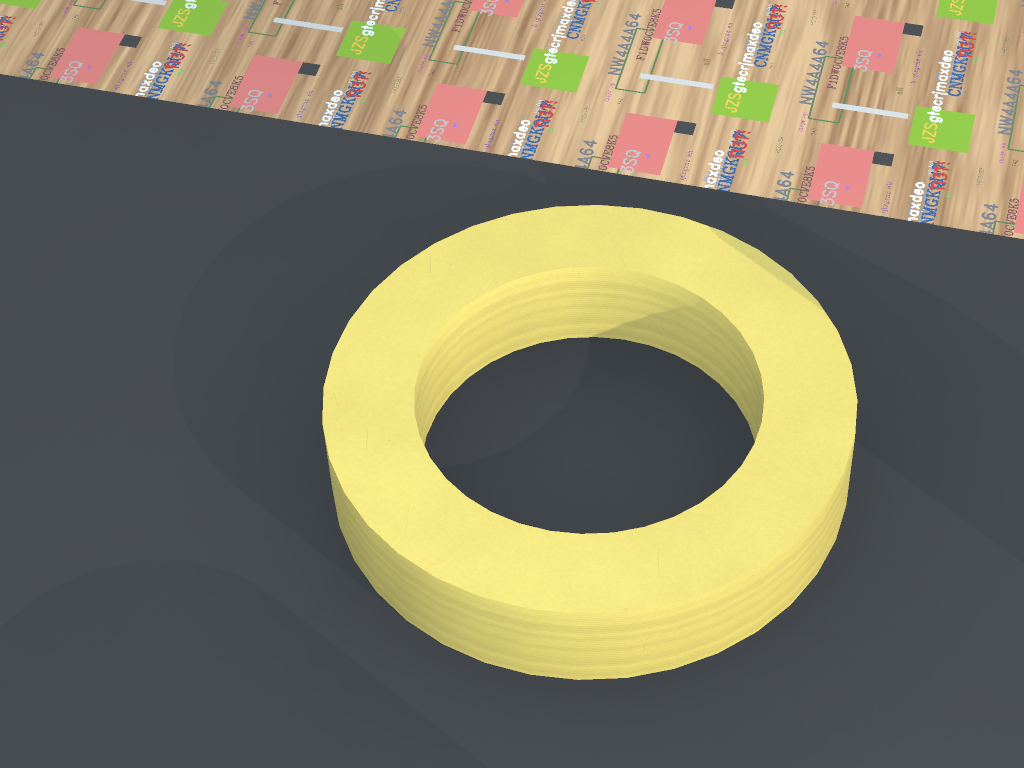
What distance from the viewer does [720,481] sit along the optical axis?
0.502 meters

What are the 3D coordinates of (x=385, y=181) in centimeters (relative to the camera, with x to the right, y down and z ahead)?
(-3.2, -5.1, 56.8)

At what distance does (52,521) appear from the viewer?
0.501 metres

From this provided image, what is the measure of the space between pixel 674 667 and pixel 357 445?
0.269 feet

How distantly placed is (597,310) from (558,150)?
1194mm

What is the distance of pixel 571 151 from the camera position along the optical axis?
170.6cm

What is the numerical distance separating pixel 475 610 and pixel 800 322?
10.2cm

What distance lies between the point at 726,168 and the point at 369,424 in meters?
1.231

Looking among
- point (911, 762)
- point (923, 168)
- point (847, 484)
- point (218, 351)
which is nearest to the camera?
point (911, 762)

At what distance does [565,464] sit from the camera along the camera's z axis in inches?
19.95

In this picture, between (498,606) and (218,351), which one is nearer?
(498,606)

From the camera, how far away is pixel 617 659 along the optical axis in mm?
464

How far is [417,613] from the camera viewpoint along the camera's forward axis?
47.5 centimetres

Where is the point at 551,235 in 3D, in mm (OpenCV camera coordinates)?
(9, -34, 520)

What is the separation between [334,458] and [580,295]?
0.252 feet

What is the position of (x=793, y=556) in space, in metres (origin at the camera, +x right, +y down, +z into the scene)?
(0.058, 0.036, 0.466)

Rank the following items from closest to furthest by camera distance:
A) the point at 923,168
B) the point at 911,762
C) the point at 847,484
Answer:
the point at 911,762 < the point at 847,484 < the point at 923,168

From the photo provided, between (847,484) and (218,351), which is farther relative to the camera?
(218,351)

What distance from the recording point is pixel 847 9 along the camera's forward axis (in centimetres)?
180.3

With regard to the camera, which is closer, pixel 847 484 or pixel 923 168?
pixel 847 484

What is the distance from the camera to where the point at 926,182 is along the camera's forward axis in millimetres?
1672

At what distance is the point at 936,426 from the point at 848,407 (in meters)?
0.036

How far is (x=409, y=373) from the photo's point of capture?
0.494 metres
